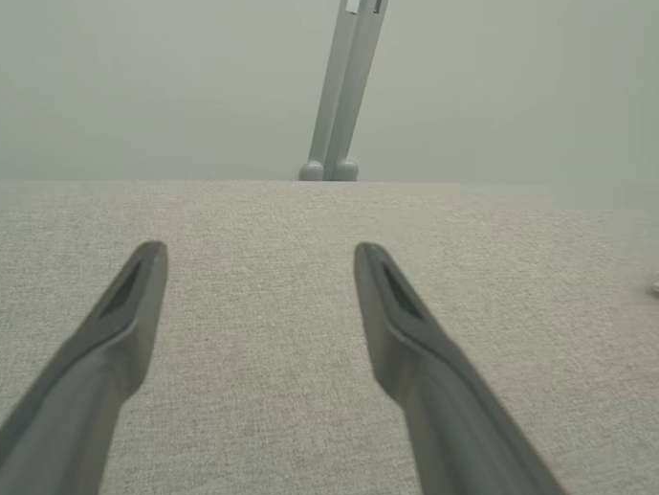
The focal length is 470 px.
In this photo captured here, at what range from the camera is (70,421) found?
61 mm

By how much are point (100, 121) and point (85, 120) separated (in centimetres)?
2.0

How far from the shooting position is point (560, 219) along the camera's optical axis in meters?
0.442

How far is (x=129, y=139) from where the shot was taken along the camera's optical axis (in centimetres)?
62.1

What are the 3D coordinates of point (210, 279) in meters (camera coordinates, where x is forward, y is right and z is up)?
(0.267, -0.069, -0.019)

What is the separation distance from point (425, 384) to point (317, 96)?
0.659 meters

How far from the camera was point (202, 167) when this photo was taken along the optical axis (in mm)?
688

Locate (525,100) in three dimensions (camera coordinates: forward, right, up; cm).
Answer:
(83.0, 32.2, 24.7)

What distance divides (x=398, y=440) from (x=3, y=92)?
61.1 centimetres

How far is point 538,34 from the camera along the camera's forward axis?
76.2 cm

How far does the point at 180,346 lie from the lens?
0.222 meters

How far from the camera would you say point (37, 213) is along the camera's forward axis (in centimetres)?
29.0

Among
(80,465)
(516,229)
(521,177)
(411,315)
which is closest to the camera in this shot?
(80,465)

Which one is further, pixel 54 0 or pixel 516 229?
pixel 54 0

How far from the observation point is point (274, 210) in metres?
0.356

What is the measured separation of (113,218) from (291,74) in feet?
1.407

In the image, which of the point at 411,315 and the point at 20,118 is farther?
the point at 20,118

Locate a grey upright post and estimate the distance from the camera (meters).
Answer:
[347,46], 0.659 meters
